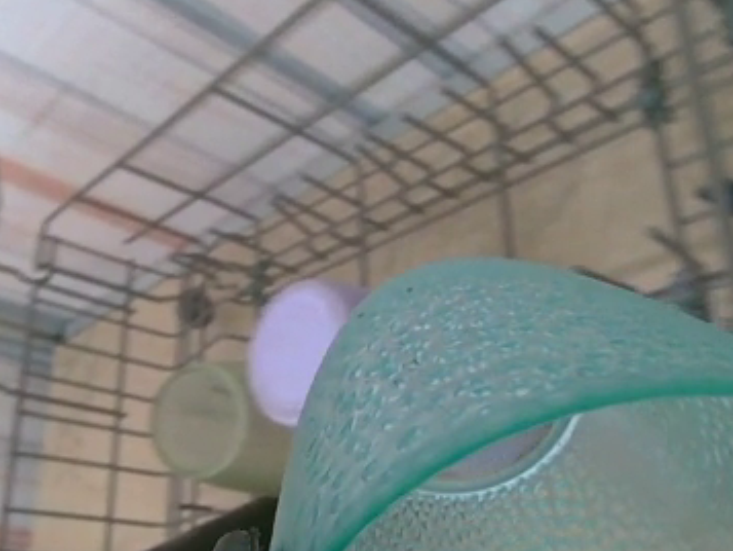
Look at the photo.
The spot at pixel (614, 136) lies at roughly 45.1 cm from the camera.
The distance between the lens and the spot at pixel (444, 114) is 57.3 cm.
The depth of the spot at pixel (426, 165) minus the depth of the spot at pixel (625, 496) comes out to 40.7 cm.
Between the spot at pixel (444, 114) and the spot at pixel (426, 165), the distance is 4.7 cm.
Along the camera's viewing axis, the spot at pixel (118, 519) is 69.9 cm out.
The distance from the camera to the spot at pixel (382, 7) comes out to 55.0 cm.
The distance from the camera to the spot at pixel (458, 237) is 52.6 cm.
